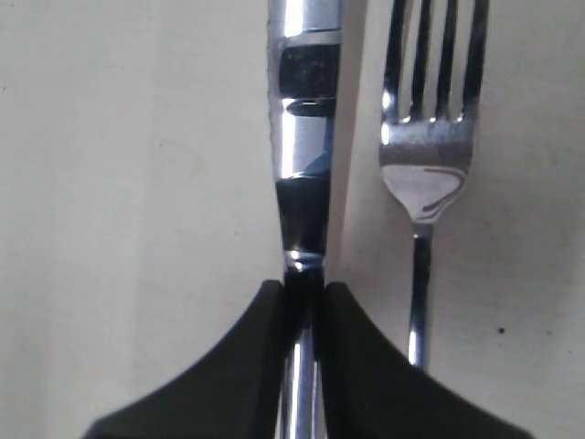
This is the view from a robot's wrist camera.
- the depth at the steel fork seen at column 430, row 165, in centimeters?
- 12 cm
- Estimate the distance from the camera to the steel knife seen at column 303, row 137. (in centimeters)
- 10 cm
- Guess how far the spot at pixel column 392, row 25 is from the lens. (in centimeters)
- 12 cm
